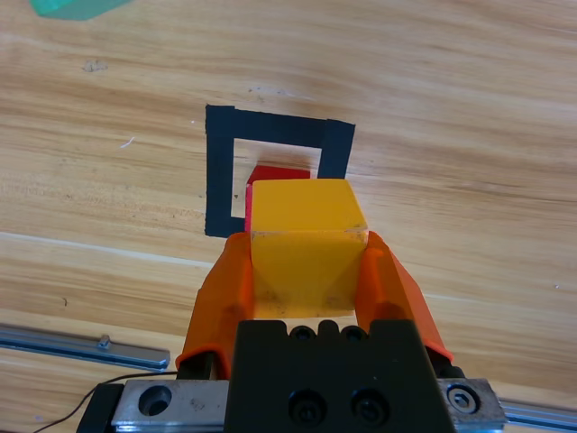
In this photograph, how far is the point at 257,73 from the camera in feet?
0.751

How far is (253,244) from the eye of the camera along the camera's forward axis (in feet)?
0.406

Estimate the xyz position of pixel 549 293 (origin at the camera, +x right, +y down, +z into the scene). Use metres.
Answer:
(0.215, 0.057, 0.287)

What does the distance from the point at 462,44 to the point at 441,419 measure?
221mm

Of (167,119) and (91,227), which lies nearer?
(167,119)

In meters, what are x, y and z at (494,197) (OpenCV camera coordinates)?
(0.149, -0.019, 0.253)

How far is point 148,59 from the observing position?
0.231 m

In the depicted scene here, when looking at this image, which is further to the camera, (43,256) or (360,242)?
(43,256)

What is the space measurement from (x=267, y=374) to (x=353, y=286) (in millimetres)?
72

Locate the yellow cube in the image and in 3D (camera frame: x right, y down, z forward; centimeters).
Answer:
[307, 244], at (0.7, 0.7, 12.4)

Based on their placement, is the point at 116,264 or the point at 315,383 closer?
the point at 315,383

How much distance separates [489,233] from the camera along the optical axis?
266 mm

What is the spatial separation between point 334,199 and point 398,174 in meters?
0.130

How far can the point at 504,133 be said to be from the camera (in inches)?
9.15

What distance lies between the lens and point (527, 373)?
329 millimetres

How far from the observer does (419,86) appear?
22.4 centimetres

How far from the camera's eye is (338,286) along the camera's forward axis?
0.135m

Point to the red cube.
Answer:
(270, 177)

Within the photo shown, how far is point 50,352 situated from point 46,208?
15.6 cm
